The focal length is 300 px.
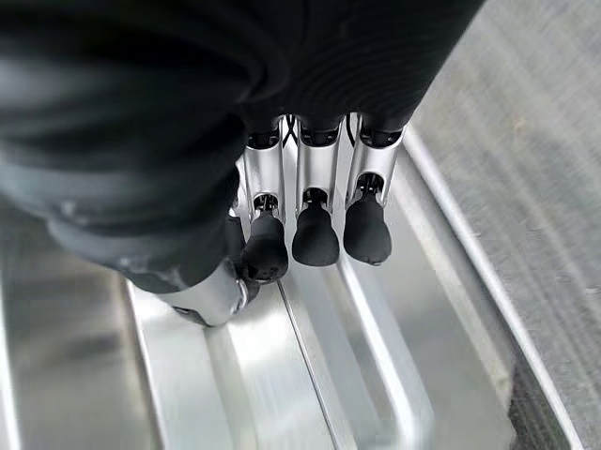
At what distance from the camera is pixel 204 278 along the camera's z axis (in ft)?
0.255

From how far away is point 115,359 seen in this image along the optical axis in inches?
4.11

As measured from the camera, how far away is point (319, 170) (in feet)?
0.413

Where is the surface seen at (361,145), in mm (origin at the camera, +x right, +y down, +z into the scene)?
(30, -39, 120)

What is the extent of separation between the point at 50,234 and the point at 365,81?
0.472 feet

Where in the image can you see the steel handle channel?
(377, 357)

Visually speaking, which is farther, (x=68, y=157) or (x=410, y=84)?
(x=410, y=84)

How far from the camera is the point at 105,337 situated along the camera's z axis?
0.108 m

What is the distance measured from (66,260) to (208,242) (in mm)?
85

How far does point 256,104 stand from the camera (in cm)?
6.9

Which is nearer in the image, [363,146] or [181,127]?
[181,127]

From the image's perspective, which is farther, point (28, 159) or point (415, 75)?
point (415, 75)

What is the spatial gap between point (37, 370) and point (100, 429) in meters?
0.032

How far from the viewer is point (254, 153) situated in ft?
0.380

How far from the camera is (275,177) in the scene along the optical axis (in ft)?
0.423

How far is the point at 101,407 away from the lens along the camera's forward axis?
98 mm

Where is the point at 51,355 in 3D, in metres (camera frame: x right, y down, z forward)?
(-0.083, 0.040, 0.103)

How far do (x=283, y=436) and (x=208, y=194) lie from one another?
0.075m
